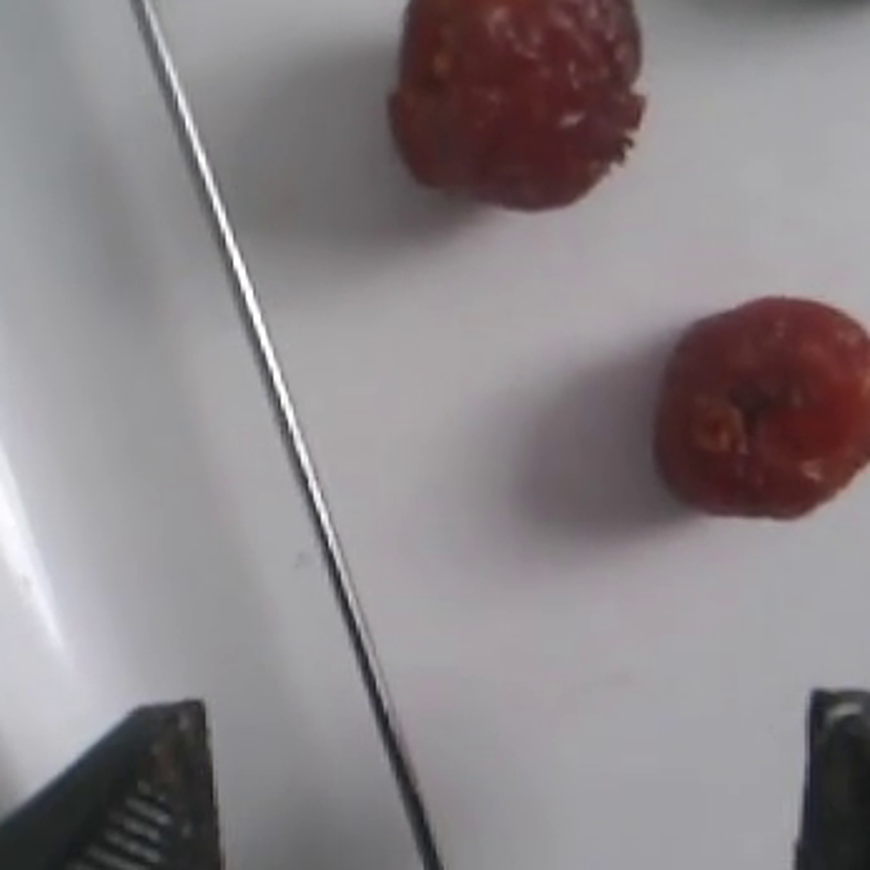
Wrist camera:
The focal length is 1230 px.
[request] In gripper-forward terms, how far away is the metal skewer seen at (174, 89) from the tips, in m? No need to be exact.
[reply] 0.04m
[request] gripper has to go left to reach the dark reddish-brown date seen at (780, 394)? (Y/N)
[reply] N
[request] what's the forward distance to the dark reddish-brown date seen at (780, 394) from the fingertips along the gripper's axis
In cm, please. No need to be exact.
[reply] 2cm
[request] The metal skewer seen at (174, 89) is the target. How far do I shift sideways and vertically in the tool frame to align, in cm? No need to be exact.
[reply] left: 4cm / up: 6cm
